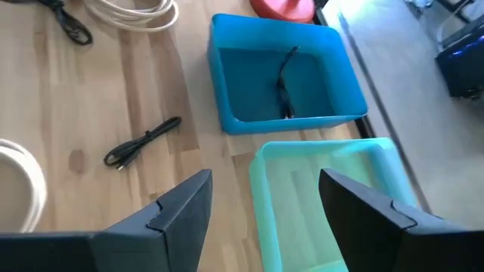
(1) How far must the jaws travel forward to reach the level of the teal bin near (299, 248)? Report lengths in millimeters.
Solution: 186 millimeters
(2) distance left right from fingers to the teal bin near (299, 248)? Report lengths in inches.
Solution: right by 2.7 inches
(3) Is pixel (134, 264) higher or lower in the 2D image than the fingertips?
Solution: lower
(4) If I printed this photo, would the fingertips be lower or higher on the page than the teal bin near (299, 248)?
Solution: higher
